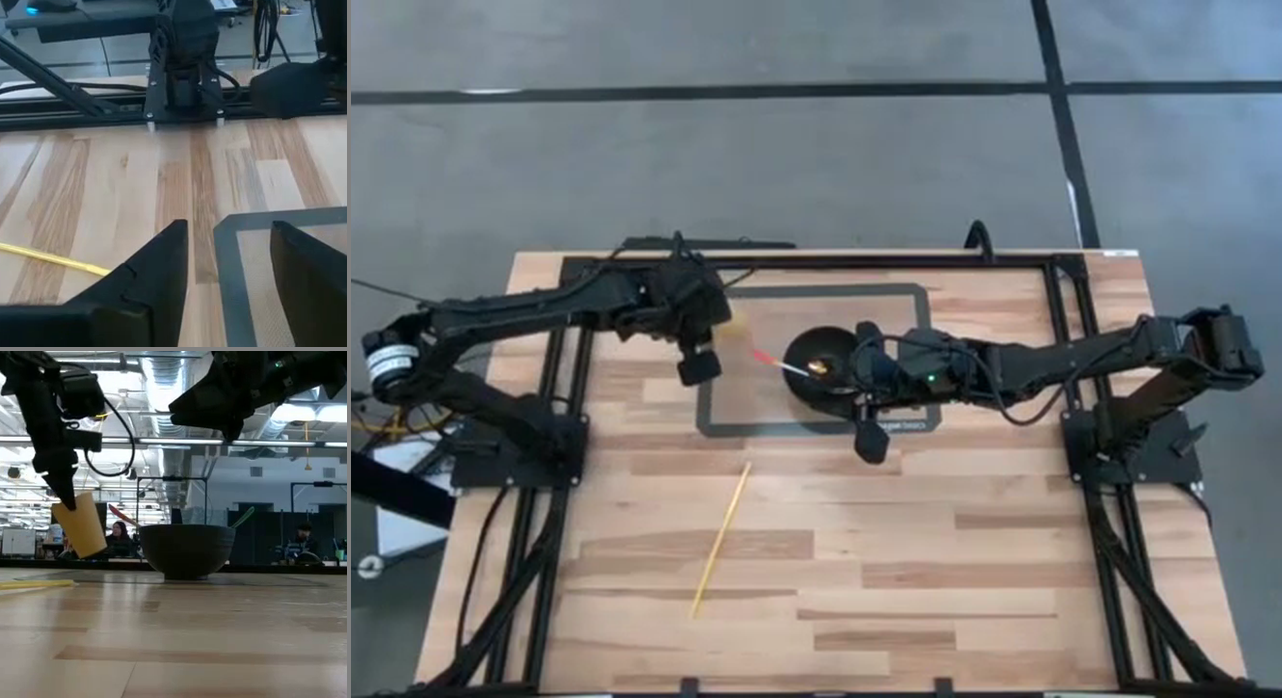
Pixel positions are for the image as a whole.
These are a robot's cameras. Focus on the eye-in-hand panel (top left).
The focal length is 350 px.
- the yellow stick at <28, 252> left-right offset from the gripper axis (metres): left by 0.189
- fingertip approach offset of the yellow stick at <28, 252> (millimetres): 215
